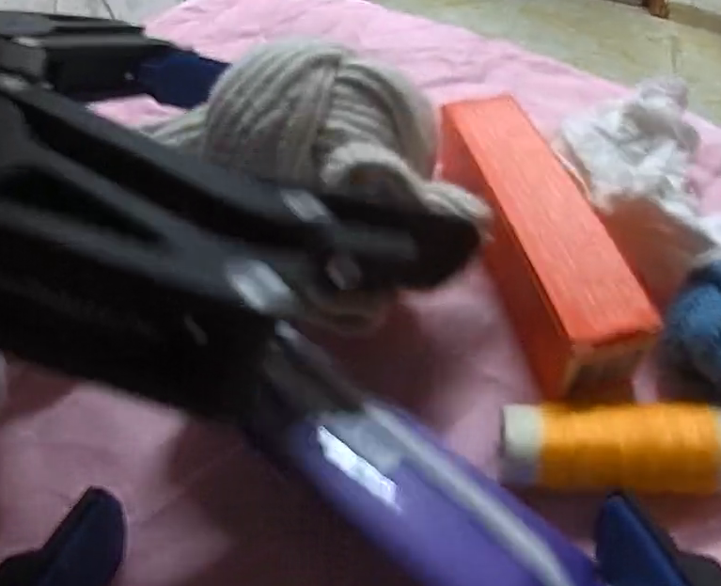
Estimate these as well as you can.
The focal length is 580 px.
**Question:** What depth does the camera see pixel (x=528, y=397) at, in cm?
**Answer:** 13.0

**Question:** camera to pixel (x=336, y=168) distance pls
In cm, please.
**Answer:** 11.9

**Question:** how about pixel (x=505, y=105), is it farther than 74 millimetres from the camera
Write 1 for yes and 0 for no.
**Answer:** 1

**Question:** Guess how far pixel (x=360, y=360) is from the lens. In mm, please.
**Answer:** 140

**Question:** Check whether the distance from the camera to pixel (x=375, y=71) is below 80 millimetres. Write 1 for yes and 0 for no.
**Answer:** 0

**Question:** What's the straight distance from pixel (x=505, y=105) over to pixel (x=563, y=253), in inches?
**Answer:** 2.4

